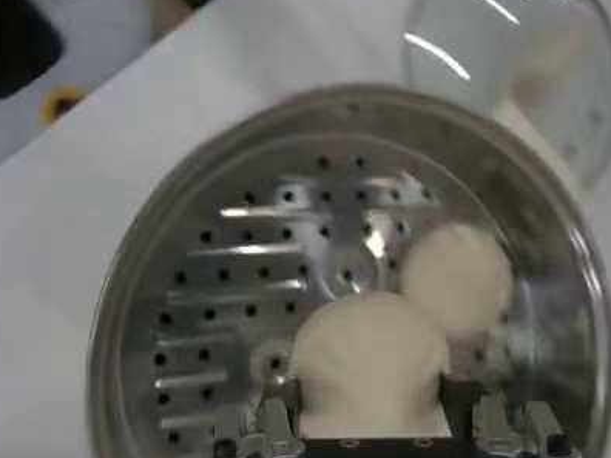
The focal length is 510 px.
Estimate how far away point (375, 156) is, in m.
0.34
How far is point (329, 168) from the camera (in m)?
0.33
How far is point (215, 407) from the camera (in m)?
0.30
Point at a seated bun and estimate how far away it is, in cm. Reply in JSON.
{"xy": [459, 276], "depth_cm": 31.5}
